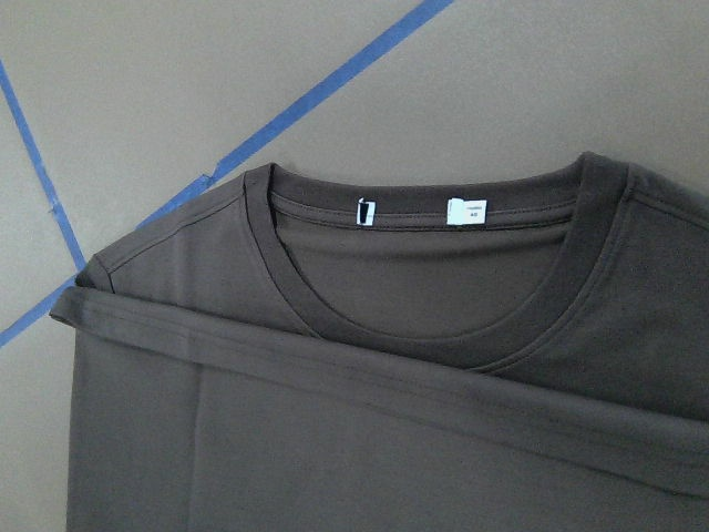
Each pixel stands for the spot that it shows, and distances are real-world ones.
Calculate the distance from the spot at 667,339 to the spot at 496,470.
about 101 mm

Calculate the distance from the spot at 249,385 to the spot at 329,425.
about 56 mm

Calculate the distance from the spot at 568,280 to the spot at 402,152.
about 106 mm

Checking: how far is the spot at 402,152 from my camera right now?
about 272 mm

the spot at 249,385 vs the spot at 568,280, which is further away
the spot at 249,385

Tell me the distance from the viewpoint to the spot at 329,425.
about 290 mm

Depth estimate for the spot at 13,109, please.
about 391 mm

